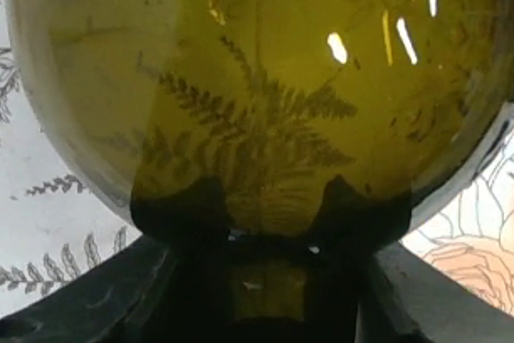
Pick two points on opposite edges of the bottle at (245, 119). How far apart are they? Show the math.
True size ~ 6.4 cm
Edge pixels: (41, 119), (513, 119)
Size in the image = 513 - 41 = 472 px
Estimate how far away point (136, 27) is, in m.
0.08
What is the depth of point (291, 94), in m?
0.08
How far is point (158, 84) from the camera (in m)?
0.08
